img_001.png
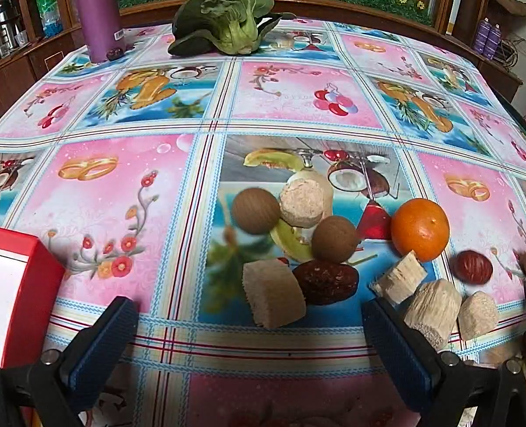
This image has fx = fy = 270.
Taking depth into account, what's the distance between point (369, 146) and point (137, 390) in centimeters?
20.3
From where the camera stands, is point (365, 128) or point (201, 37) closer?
point (365, 128)
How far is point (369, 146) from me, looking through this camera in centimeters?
18.4
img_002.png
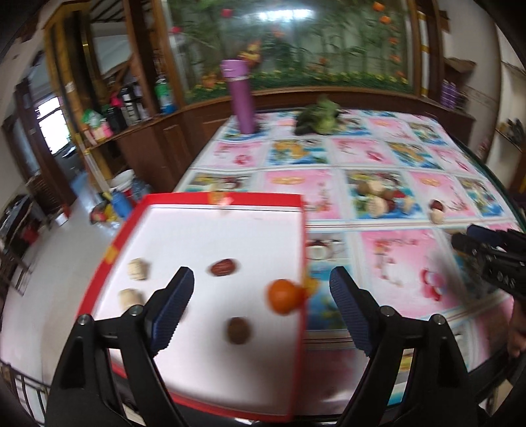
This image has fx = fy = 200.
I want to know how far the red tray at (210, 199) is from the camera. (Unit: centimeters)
29.5
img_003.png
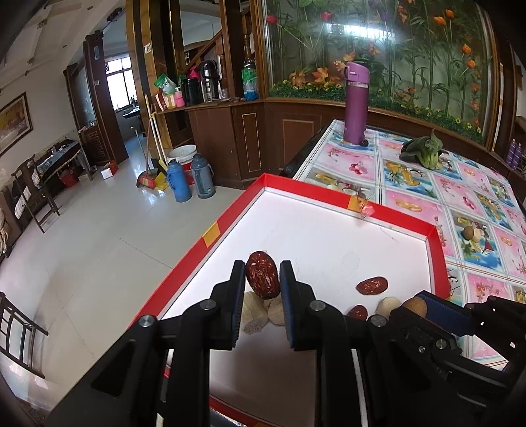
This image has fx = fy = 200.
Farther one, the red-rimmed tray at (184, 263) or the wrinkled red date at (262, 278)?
red-rimmed tray
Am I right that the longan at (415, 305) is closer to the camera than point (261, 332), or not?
Yes
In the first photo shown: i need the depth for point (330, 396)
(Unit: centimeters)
8.8
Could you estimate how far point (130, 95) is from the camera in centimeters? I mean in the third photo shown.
348.3
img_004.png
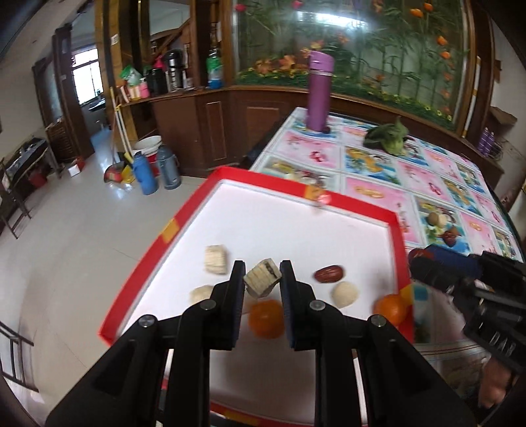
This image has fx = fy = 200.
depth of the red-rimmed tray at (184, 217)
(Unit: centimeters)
22.3
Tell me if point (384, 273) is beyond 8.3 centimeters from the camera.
Yes
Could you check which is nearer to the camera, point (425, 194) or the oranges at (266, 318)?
oranges at (266, 318)
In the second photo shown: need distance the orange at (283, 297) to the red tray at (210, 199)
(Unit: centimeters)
18.6
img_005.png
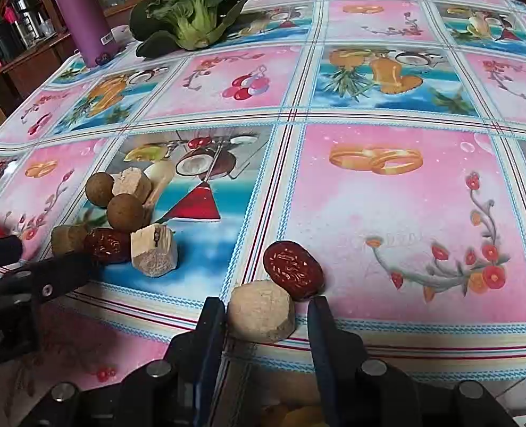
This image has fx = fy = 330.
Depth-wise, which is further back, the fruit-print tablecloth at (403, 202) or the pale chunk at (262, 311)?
fruit-print tablecloth
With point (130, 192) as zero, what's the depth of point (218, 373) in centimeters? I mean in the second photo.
-129.5
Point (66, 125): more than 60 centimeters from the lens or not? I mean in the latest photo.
No
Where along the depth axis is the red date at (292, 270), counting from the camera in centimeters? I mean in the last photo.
12.8
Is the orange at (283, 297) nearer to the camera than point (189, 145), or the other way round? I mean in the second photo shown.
orange at (283, 297)
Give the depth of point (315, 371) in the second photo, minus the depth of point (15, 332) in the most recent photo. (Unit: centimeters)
5.6
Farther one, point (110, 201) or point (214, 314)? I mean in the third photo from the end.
point (110, 201)
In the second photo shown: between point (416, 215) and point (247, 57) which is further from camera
point (247, 57)
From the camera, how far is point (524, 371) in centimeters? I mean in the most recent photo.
8.7
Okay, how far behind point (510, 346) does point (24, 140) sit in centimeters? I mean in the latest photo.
22.9
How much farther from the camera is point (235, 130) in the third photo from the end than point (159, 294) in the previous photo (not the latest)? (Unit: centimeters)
119.6
